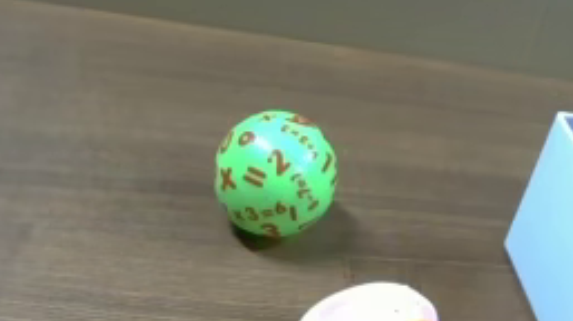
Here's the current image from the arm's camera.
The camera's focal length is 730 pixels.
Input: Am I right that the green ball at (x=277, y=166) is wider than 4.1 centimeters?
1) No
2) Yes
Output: 2) Yes
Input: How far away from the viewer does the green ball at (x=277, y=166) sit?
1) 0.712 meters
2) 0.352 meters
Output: 2) 0.352 meters
